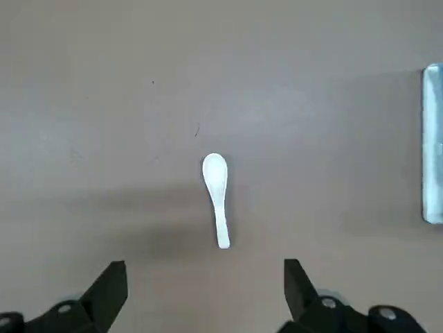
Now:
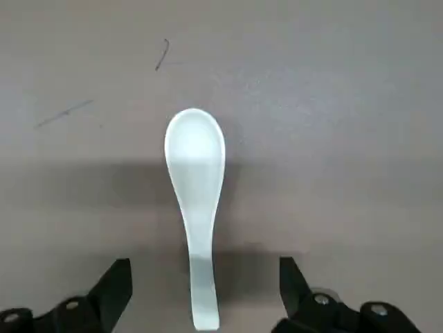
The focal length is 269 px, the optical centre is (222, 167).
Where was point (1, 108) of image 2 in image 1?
[129, 156]
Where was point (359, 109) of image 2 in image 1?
[280, 147]
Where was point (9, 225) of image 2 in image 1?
[133, 206]
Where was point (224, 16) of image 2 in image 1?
[221, 112]
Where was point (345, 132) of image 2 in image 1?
[275, 156]
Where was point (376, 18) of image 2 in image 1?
[284, 109]
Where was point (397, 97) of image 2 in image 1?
[296, 141]
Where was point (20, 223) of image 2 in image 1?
[138, 205]
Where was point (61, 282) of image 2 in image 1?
[157, 230]
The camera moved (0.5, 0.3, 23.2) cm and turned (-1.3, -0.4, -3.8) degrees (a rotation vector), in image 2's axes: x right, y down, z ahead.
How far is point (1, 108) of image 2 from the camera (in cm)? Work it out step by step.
Match in image 1: (129, 156)
Lens distortion: small
Corrected for the turn = (129, 156) rotated by (1.3, 0.4, 3.8) degrees = (132, 144)
Parallax in x = 132 − 1 = 131 px
Pixels from centre = 132 − 222 = -90 px
Depth = (focal length × move right − pixels from centre × move ahead) ÷ parallax = (269 × 0.5 − (-90) × 23.2) ÷ 131 = (134.5 − (-2088)) ÷ 131 = 2222.5 ÷ 131 = 17.0 cm
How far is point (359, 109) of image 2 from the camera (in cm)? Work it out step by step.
Match in image 1: (280, 147)
Lens distortion: small
Corrected for the turn = (280, 147) rotated by (1.3, 0.4, 3.8) degrees = (283, 145)
Parallax in x = 283 − 359 = -76 px
Pixels from centre = 283 − 222 = 61 px
Depth = (focal length × move right − pixels from centre × move ahead) ÷ parallax = (269 × 0.5 − 61 × 23.2) ÷ (-76) = (134.5 − 1415.2) ÷ (-76) = -1280.7 ÷ (-76) = 16.9 cm
